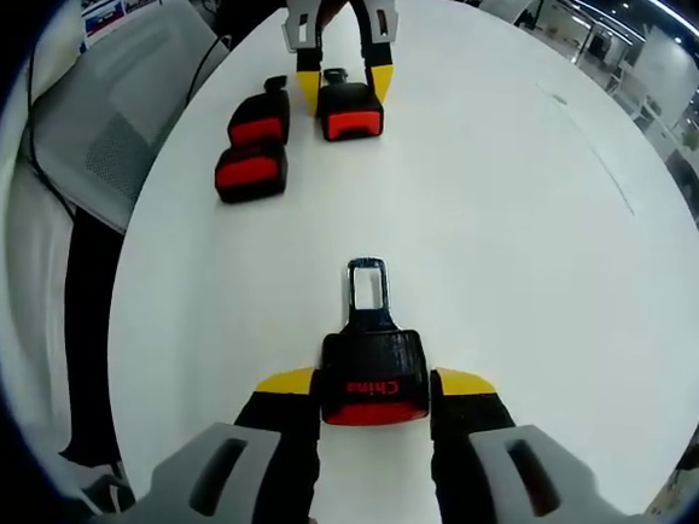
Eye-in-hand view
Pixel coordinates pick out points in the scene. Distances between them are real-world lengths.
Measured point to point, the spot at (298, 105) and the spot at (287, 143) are 6.8 cm apart.
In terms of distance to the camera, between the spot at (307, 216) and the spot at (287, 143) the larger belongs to the spot at (287, 143).
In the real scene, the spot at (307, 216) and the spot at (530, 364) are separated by 18.3 cm, point to point.
